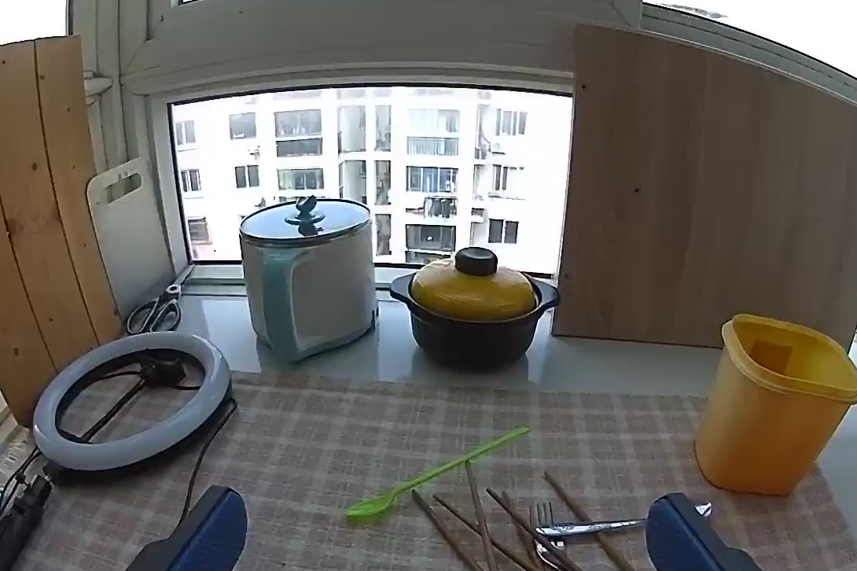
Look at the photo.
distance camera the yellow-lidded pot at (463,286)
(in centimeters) 53.2 centimeters
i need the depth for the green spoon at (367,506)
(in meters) 0.387 meters
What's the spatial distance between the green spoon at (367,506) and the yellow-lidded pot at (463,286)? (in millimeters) 264 millimeters
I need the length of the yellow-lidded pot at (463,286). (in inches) 5.5 inches
